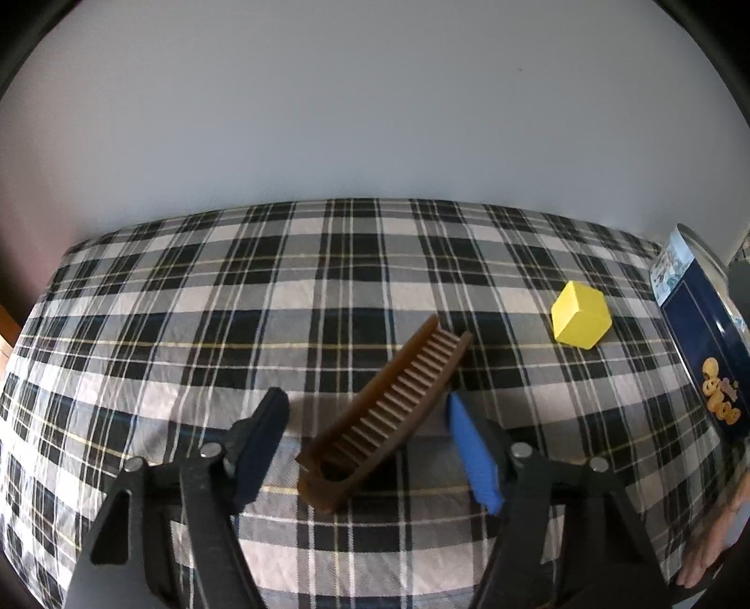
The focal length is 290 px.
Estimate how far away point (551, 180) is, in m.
0.212
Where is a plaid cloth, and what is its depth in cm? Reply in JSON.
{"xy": [187, 305], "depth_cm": 15.4}
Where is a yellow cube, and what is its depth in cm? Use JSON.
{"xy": [580, 321], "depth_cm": 12.6}
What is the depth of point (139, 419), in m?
0.107
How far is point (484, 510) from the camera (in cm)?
9.0
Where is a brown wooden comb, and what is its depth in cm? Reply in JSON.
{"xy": [388, 412], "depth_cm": 10.5}
